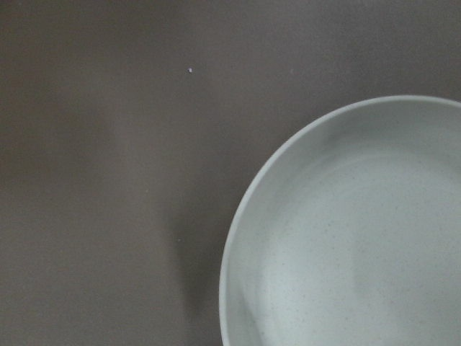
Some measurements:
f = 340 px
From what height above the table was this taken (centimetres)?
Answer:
18.6 centimeters
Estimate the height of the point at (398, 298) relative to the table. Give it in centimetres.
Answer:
0.0 centimeters
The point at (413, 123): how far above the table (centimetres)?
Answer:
2.0 centimeters
